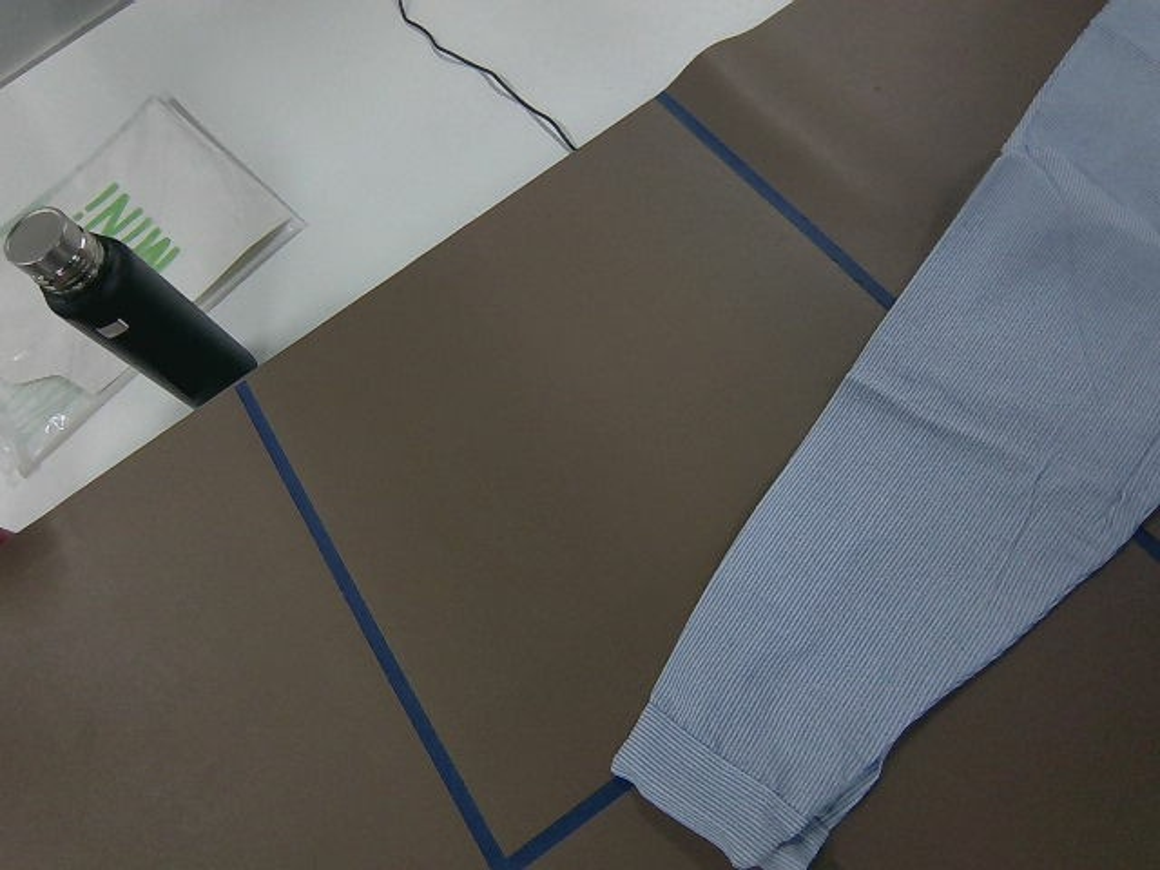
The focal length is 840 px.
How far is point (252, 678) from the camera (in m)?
0.547
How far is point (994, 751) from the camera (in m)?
0.447
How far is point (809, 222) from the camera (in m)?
0.598
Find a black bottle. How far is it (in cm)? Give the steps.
Position in the image: (98, 285)
Opposite edges: (101, 343), (152, 271)
Apparent size = √((152 − 101)² + (343 − 271)²) = 88 px
Actual size ≈ 6.5 cm
Distance from the camera = focal length × actual size ÷ apparent size = 840 × 6.5 ÷ 88 = 62.0 cm
